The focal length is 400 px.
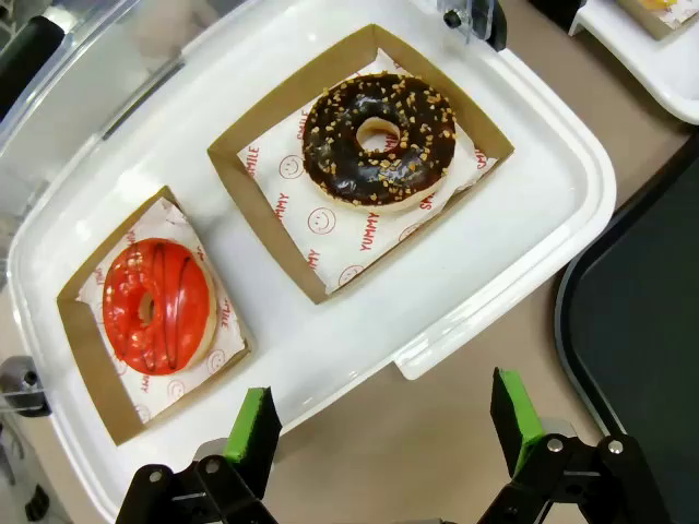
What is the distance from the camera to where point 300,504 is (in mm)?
232

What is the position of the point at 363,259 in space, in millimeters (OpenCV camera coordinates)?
(8, -5, 238)

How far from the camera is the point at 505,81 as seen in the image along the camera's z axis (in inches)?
8.67

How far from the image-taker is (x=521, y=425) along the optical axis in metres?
0.100

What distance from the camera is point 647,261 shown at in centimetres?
20.7

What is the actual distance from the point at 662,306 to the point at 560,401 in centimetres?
9.5

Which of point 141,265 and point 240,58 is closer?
point 141,265

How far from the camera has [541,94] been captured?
212mm

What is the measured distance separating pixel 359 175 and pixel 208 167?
5.19 inches

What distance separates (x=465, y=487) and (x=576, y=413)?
0.272ft

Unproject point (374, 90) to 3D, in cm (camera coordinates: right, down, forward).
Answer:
(1.5, -10.6, 22.0)

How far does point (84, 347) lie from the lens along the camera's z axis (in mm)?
257

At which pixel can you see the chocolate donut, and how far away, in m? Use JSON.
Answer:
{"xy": [379, 138], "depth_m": 0.233}

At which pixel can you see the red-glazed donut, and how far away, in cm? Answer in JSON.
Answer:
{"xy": [156, 307], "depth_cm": 22.5}

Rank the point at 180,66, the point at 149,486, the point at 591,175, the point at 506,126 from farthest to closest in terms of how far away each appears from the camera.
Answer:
the point at 180,66 > the point at 506,126 > the point at 591,175 > the point at 149,486

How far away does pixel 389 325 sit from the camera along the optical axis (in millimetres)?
233

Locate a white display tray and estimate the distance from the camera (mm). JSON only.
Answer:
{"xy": [459, 274], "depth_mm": 228}

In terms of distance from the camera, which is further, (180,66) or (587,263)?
(180,66)

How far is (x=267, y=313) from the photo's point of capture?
25.2cm

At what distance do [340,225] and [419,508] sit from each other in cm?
18.9
